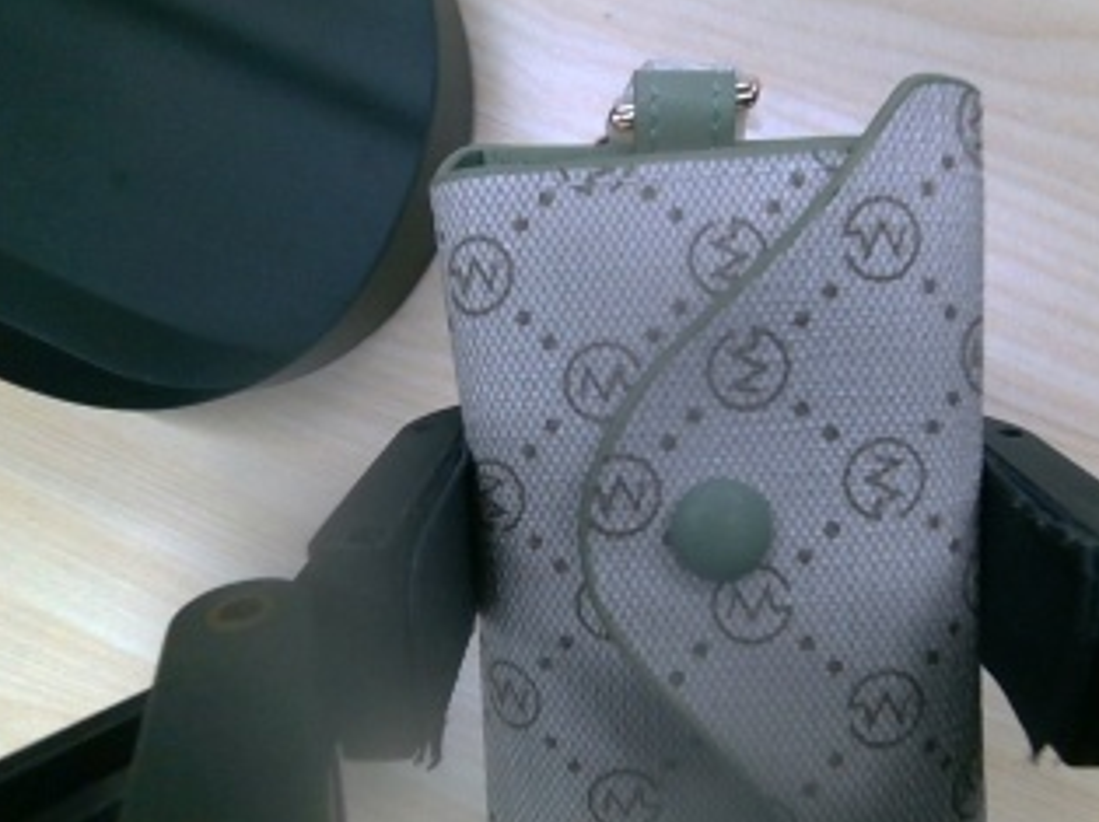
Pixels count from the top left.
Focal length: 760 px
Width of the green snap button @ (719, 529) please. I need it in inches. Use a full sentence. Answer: The width across the green snap button @ (719, 529) works out to 0.4 in.
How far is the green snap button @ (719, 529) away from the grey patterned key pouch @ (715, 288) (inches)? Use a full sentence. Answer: Taking depth into account, the green snap button @ (719, 529) and the grey patterned key pouch @ (715, 288) are 1.0 in apart.
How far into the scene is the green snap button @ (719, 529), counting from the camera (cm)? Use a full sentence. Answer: From the viewpoint of this photo, the green snap button @ (719, 529) is 7.7 cm away.
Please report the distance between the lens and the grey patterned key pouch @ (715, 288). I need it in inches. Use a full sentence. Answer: Looking through the camera, the grey patterned key pouch @ (715, 288) is about 3.0 in away.
